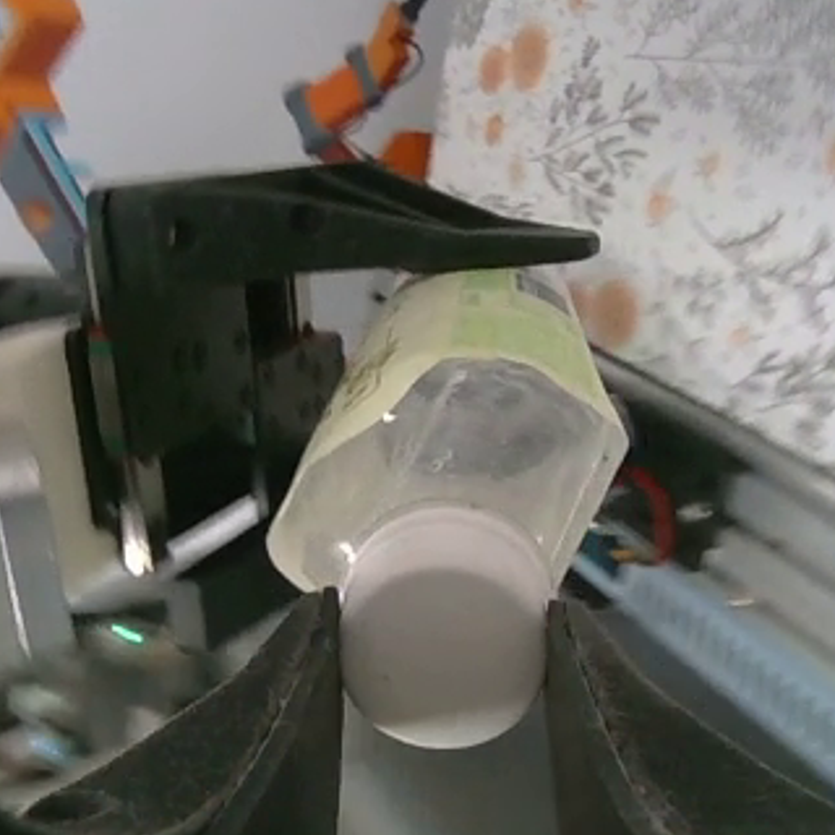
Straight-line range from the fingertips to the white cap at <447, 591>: 1 cm.
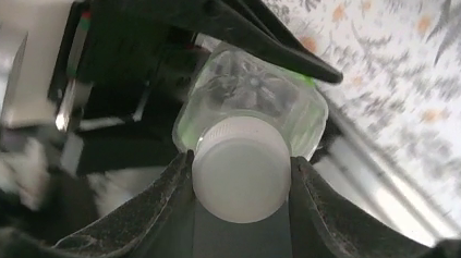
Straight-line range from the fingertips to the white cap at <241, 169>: 2 cm.
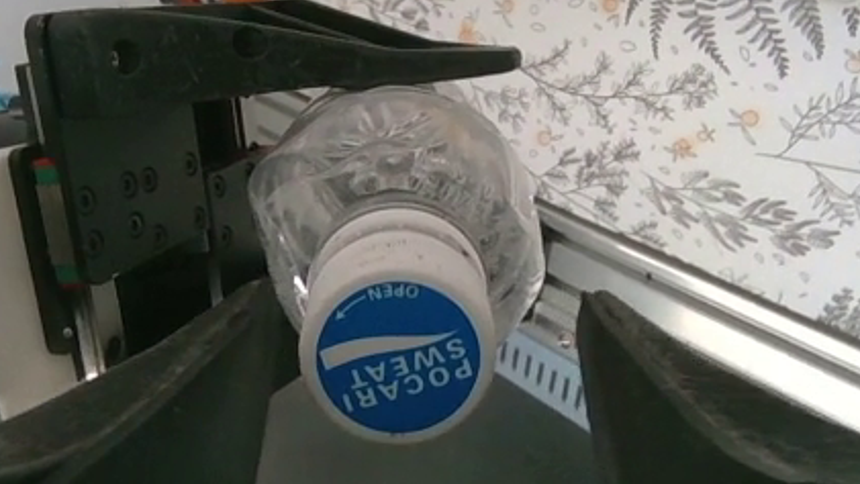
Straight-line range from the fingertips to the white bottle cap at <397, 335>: 3 cm.
